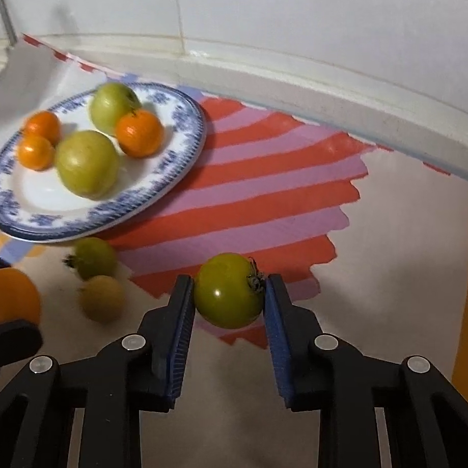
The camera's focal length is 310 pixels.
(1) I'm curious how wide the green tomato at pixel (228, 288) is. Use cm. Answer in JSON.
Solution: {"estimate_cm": 2.6}
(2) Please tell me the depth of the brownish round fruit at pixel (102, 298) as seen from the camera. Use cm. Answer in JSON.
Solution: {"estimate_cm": 15.1}
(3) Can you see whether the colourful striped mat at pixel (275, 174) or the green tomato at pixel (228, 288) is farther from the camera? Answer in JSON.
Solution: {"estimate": "colourful striped mat"}
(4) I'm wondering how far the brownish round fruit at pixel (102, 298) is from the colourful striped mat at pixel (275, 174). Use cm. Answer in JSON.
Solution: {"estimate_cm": 15.1}
